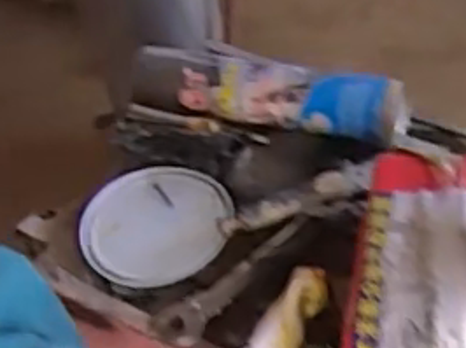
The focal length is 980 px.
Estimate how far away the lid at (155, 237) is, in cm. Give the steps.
Edges: (78, 222), (232, 222)
True size ≈ 14.7 cm
Size in pixels = 232 − 78 = 154 px
Distance from the camera = focal length × true size / size in pixels = 980 × 14.7 / 154 = 93.5 cm
